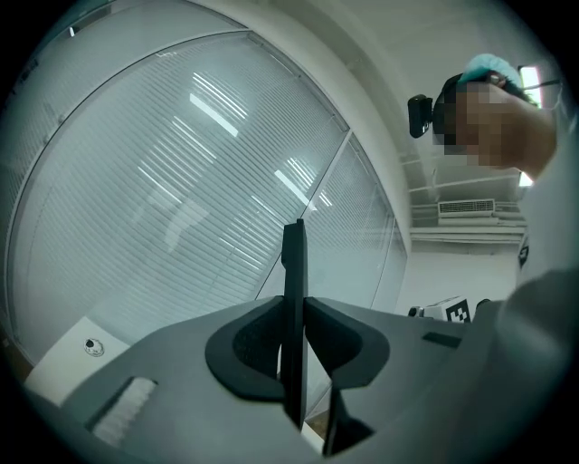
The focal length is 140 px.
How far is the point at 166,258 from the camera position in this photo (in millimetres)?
331

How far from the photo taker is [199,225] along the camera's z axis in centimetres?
39.2

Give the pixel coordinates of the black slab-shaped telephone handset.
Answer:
(293, 262)

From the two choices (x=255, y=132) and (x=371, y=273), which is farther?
(x=371, y=273)

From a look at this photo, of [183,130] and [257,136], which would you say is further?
[257,136]

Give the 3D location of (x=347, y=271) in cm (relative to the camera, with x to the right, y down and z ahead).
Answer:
(36.7, 25.4, 81.4)

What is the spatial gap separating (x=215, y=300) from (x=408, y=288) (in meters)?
2.47

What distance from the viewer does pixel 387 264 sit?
1.22 meters

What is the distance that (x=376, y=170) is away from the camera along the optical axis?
1.04 m

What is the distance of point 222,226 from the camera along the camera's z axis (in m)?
0.43

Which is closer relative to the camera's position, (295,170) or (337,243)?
(295,170)

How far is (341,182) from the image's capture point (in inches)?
30.94

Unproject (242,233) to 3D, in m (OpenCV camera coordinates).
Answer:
(-0.174, 0.006, 0.476)

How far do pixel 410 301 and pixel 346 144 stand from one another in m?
2.25

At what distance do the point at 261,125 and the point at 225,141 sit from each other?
18.5cm

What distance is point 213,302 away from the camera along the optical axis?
413 mm

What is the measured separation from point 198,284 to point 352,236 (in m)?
0.85

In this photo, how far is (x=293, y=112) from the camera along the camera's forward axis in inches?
23.29
